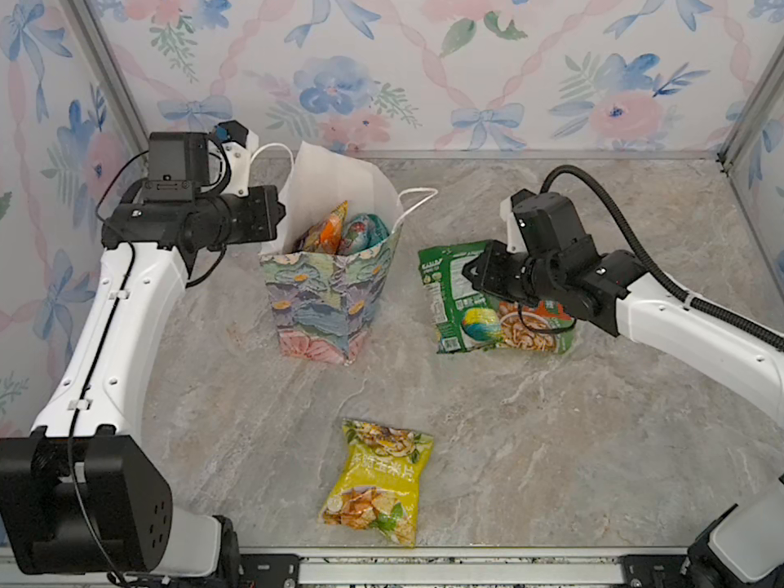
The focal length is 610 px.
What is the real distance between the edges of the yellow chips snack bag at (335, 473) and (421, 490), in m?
0.115
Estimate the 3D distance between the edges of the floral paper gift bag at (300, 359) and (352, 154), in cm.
32.7
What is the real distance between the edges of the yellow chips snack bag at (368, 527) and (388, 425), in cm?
12.9
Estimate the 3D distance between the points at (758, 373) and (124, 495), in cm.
48.6
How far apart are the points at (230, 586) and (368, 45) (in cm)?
83.1
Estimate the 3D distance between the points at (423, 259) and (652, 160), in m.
0.586
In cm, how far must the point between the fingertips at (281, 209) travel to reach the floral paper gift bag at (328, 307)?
14.9
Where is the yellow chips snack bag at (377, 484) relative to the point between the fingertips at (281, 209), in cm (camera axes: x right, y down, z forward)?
13.0, 36.3, -2.2
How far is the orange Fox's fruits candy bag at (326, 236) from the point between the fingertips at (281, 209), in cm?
9.1
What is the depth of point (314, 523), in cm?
79.4
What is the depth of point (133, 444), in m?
0.419
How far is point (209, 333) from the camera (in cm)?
98.4
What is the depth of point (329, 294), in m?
0.819
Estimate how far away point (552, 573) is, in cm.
77.7
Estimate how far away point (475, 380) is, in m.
0.934
